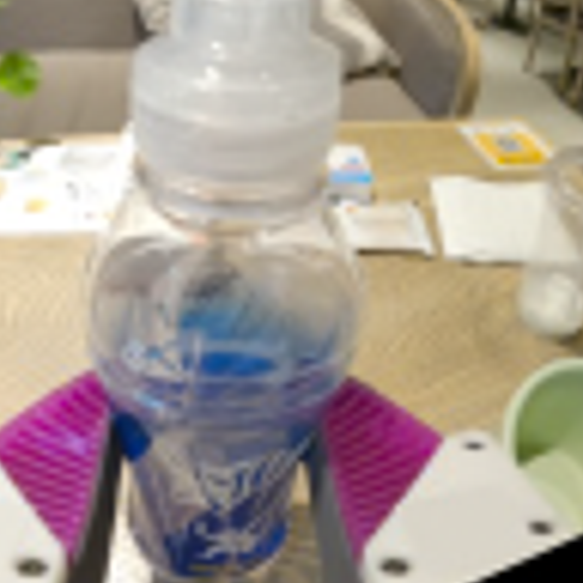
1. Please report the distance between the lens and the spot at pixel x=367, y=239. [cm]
around 41.5 cm
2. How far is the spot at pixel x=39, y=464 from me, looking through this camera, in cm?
around 9.5 cm
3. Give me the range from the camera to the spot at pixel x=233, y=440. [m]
around 0.105 m
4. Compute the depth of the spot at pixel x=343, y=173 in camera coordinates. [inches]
around 17.8 in
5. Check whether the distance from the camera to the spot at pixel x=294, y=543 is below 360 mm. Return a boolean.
true
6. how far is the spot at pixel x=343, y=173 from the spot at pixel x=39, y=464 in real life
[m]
around 0.394 m
